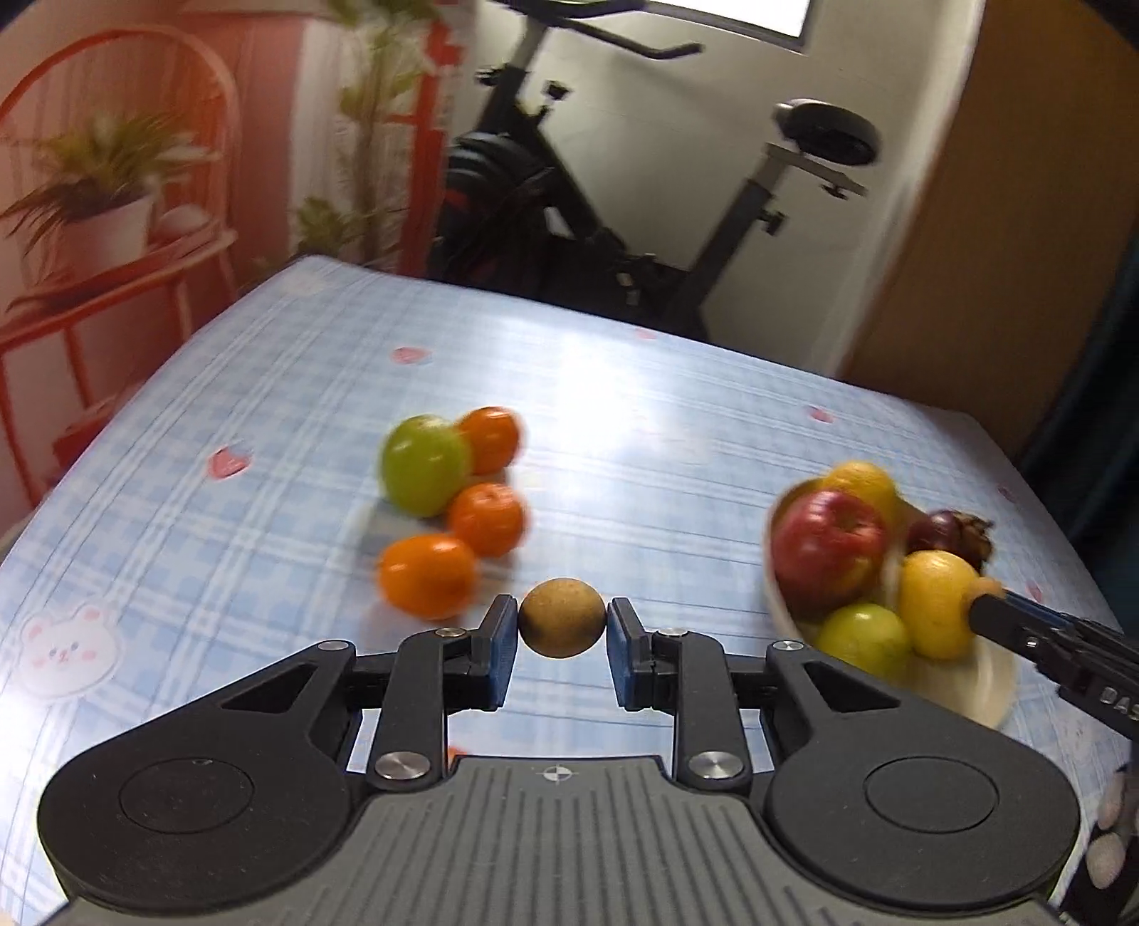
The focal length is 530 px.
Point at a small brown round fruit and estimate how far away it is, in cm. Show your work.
Pixel: (563, 617)
Opposite edges: (562, 578), (562, 658)
Apparent size = 658 - 578 = 80 px
Actual size: about 2.1 cm
Depth = focal length * actual size / apparent size = 530 * 2.1 / 80 = 13.9 cm
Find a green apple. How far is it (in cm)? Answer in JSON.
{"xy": [424, 466], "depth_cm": 24.1}
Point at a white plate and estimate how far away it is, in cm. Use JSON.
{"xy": [992, 694], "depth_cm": 21.8}
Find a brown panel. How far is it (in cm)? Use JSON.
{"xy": [959, 250], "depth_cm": 48.6}
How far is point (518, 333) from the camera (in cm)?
43.7
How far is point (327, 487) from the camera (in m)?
0.265
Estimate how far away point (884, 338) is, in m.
0.605
